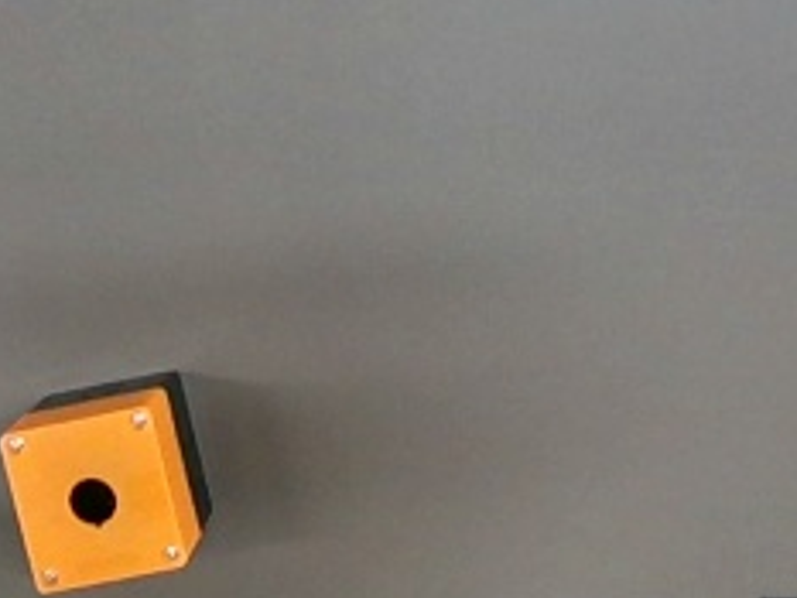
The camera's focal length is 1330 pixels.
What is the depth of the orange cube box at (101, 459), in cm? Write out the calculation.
Actual size: about 8.5 cm
Opposite edges: (85, 392), (129, 574)
Apparent size = sqrt((129 - 85)^2 + (574 - 392)^2) = 187 px
Depth = focal length * actual size / apparent size = 1330 * 8.5 / 187 = 60.5 cm
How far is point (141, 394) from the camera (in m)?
0.620
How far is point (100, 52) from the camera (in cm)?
63.8
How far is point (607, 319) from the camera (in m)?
0.646
